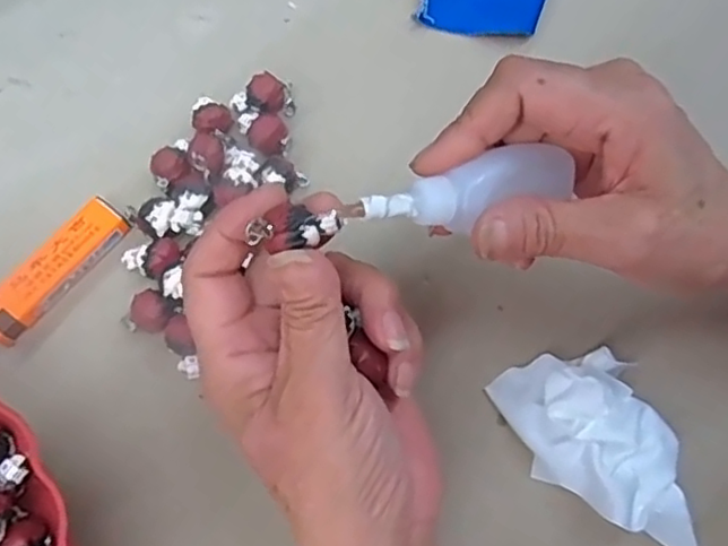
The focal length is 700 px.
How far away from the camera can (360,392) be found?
23.6 cm

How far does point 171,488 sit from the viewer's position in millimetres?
310

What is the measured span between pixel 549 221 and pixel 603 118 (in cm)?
3.7

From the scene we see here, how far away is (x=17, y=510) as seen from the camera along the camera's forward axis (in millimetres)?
294

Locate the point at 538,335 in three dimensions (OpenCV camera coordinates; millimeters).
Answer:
(82, 30, 329)

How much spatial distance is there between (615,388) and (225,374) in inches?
6.90

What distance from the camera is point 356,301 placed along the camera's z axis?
261mm

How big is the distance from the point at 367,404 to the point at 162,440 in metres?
0.124

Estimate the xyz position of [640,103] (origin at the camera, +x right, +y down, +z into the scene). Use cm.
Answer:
(8.8, -5.4, 22.4)

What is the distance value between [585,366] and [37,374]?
252mm

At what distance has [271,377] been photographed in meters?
0.242

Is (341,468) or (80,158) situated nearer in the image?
(341,468)

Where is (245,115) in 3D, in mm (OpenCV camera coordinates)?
(-62, -82, 368)

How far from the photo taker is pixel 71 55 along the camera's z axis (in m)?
0.393

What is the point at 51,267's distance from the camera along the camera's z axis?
334 millimetres

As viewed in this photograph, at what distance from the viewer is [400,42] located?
15.33 inches

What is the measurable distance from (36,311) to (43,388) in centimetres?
3.6

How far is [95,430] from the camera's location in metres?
0.317

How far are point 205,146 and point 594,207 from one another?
19.0 centimetres

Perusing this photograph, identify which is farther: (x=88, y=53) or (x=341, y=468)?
(x=88, y=53)
